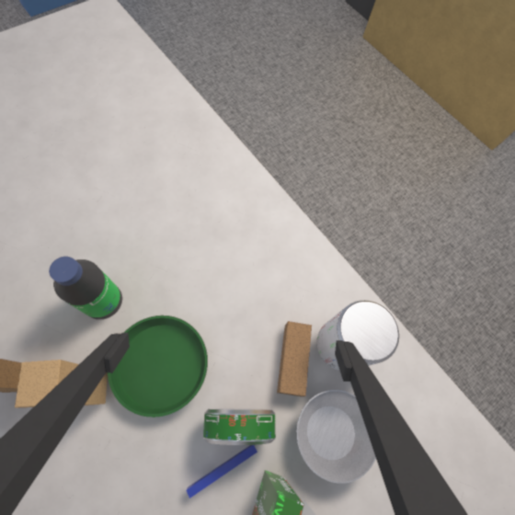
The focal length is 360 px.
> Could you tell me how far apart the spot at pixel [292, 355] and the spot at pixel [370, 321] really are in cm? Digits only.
11.5
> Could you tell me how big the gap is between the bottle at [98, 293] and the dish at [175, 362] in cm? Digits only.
3.6
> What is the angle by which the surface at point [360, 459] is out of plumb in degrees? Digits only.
33
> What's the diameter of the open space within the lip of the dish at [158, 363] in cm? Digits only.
12.0
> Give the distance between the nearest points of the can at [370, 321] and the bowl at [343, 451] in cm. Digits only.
2.8
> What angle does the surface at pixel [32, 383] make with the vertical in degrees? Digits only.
90
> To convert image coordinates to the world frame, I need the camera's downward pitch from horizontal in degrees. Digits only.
68
